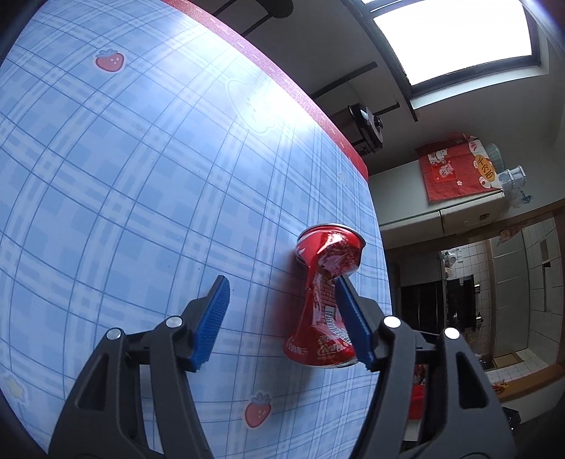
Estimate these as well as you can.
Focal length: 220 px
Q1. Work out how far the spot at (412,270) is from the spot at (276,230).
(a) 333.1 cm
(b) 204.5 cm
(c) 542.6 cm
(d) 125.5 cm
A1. (a)

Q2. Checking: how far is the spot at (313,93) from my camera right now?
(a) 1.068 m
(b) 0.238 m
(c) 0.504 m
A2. (a)

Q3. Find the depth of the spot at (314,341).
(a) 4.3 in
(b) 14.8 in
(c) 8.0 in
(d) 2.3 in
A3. (a)

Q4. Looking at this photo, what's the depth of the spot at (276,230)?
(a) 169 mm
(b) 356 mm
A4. (a)

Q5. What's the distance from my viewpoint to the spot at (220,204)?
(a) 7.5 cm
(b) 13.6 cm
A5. (b)

